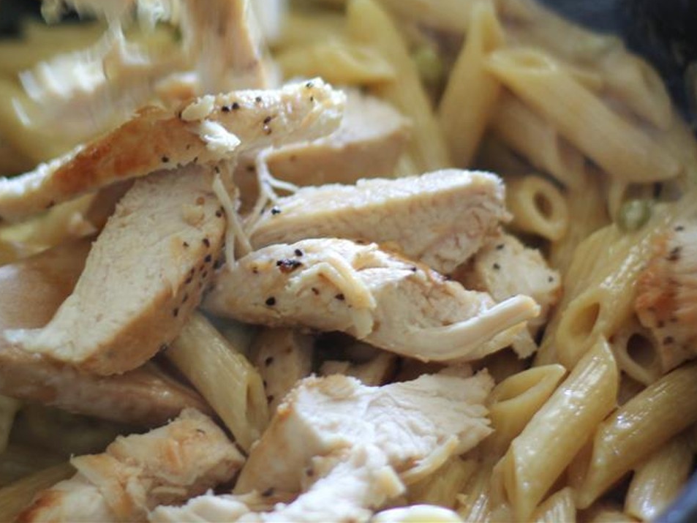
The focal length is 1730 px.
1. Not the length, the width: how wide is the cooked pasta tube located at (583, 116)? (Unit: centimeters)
Approx. 1.2 centimeters
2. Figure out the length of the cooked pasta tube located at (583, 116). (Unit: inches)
Approx. 2.0 inches
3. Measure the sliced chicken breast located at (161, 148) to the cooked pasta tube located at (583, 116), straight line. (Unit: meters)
Approx. 0.110 meters
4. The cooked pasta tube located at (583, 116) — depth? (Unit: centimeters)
Approx. 41.7 centimeters
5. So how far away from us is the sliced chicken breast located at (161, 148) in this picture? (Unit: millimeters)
Approx. 375 millimeters
